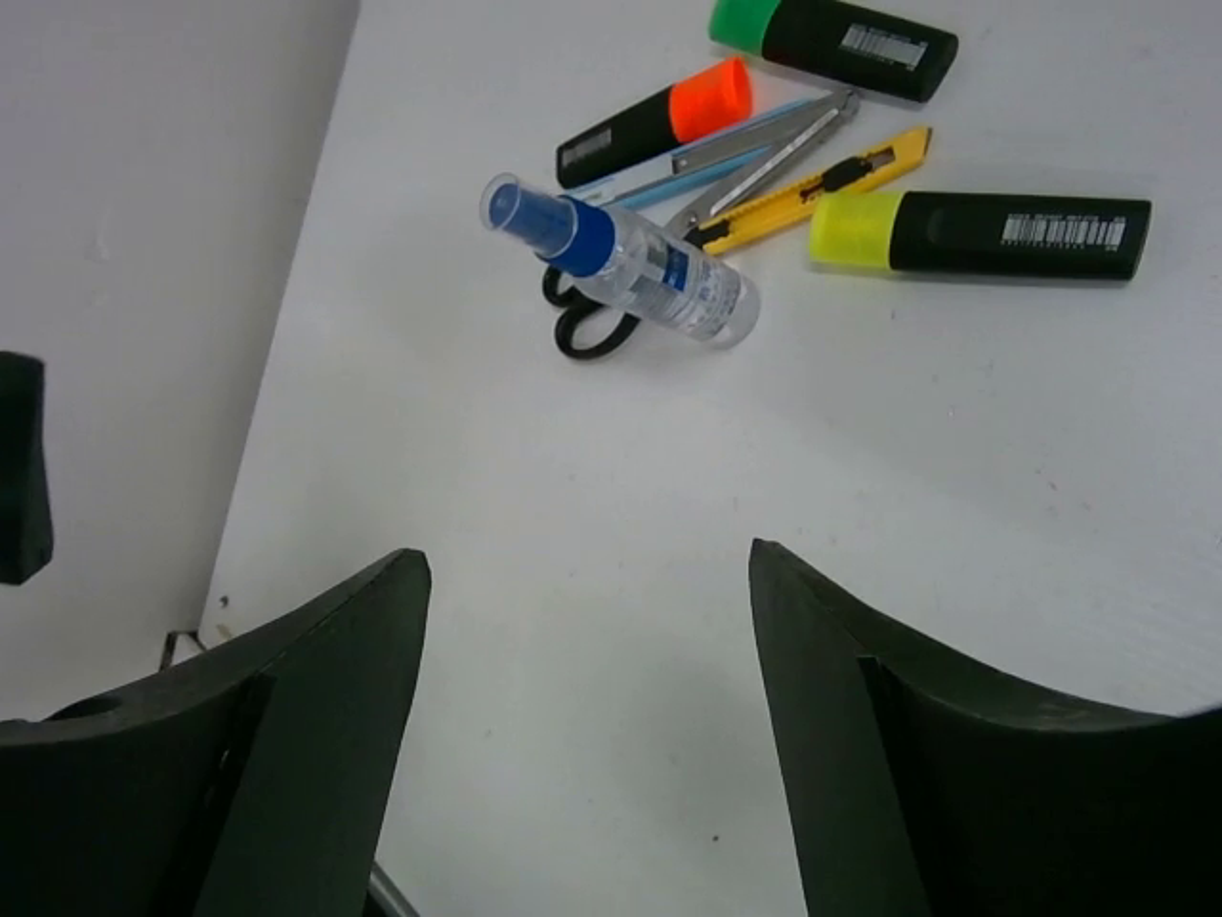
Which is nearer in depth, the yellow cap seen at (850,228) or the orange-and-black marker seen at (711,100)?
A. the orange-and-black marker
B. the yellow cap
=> B
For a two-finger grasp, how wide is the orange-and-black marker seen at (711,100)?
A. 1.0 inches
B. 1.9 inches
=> A
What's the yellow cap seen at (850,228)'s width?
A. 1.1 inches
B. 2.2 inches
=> A
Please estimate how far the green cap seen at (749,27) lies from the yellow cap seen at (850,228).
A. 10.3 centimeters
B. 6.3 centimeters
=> A
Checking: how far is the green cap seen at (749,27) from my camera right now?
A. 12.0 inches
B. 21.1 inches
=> A
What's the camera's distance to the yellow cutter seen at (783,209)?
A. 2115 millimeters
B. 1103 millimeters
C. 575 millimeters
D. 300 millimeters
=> D
